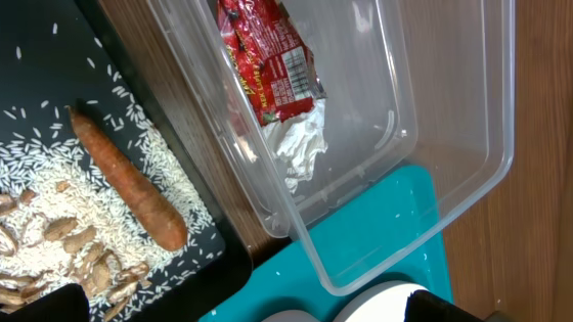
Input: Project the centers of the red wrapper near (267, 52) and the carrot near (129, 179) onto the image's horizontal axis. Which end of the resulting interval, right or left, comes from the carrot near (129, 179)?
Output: left
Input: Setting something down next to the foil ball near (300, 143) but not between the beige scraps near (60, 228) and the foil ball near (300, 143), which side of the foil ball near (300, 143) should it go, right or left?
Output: right
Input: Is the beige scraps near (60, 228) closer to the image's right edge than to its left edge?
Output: no
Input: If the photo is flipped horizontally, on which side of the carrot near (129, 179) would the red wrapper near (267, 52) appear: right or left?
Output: left
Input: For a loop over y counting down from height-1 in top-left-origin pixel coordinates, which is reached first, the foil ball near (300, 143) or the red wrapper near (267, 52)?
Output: the foil ball
